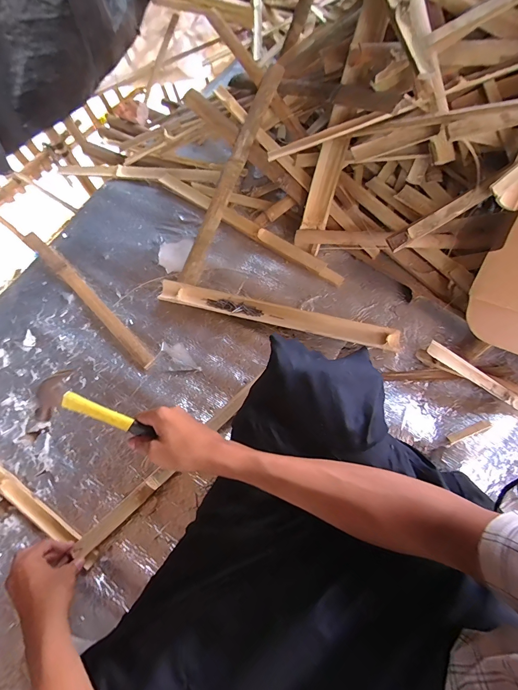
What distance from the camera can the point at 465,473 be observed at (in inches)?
21.47

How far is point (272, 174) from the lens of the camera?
0.76 meters

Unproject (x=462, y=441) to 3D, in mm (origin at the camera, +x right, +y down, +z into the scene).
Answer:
(332, 157, 553)

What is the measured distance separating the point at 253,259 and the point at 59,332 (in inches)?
18.29

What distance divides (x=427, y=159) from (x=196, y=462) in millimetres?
688

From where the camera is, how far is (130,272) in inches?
31.23

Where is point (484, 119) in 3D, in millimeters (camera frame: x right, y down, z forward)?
(364, -365, 547)

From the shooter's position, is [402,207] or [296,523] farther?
[402,207]

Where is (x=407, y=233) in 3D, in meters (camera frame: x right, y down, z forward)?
(0.275, -0.208, 0.628)

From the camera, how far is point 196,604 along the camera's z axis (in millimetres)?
412

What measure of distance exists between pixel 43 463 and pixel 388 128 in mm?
909

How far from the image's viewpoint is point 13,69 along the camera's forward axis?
0.98 meters

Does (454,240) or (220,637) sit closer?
(220,637)

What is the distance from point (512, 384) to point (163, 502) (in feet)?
2.11

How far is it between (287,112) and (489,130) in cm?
39.8

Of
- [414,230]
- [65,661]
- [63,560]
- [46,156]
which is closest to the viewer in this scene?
[65,661]

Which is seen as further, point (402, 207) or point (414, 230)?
point (402, 207)

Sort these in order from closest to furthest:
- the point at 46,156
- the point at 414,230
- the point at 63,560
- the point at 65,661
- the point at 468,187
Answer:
the point at 65,661
the point at 63,560
the point at 414,230
the point at 468,187
the point at 46,156

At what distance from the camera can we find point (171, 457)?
0.41 metres

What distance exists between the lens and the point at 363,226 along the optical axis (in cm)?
75.9

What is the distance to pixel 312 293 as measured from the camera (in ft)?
2.44

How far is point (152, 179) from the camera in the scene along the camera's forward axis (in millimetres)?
901

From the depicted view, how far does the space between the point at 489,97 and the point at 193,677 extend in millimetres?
954
